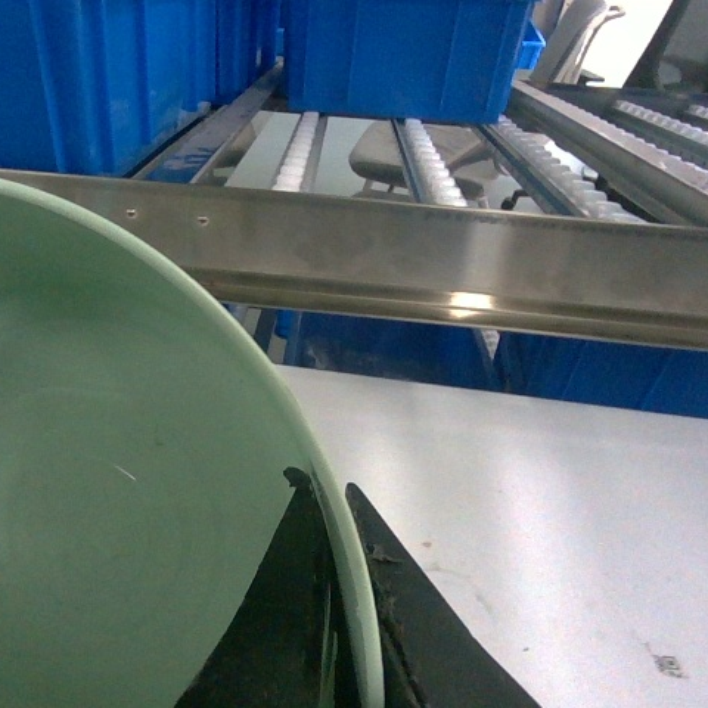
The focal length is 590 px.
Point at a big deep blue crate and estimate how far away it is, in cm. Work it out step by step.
Position in the image: (434, 59)
Edge pixels: (286, 61), (515, 61)
Span in the image = 515 - 286 = 229 px
Real span ≈ 32.5 cm
Distance from the camera = focal length × real span / span in the image = 590 × 32.5 / 229 = 83.7 cm
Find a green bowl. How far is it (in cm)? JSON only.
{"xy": [44, 443], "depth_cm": 11.6}
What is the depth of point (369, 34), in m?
0.82
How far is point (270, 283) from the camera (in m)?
0.49
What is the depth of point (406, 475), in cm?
48.5
